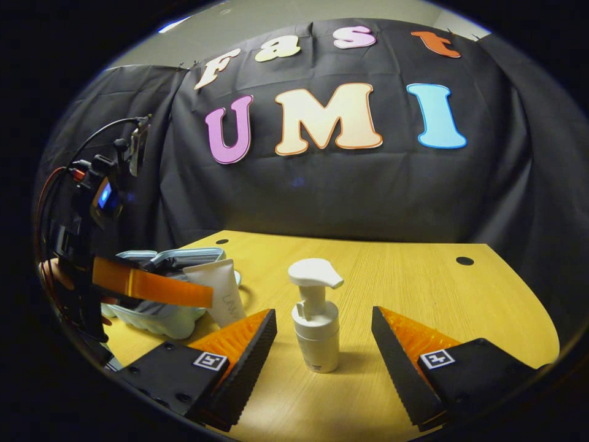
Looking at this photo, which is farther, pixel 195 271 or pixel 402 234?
pixel 402 234

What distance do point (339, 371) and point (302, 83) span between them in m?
0.96

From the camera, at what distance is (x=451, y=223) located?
0.52m

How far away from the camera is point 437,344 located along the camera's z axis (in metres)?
0.07

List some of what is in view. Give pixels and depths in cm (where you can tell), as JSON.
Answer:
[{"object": "white pump bottle", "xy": [316, 322], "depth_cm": 15.7}, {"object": "suitcase", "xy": [165, 307]}, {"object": "tube", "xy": [219, 295]}]

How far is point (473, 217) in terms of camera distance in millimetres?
471

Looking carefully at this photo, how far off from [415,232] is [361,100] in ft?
1.87

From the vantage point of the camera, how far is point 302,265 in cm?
16.1

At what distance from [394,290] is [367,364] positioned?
219mm

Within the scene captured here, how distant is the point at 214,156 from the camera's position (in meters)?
0.83

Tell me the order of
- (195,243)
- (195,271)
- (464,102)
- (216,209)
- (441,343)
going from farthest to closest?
(216,209) > (195,243) > (464,102) > (195,271) > (441,343)

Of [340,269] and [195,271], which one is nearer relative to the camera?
[195,271]

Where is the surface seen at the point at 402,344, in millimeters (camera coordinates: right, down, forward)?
(56, 78, 77)

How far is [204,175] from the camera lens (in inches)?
35.36

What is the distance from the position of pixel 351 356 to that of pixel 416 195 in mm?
563

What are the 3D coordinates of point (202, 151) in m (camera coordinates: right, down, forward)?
(-0.480, -0.391, 0.864)

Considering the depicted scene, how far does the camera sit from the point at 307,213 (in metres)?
0.74

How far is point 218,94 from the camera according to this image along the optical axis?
0.75 m
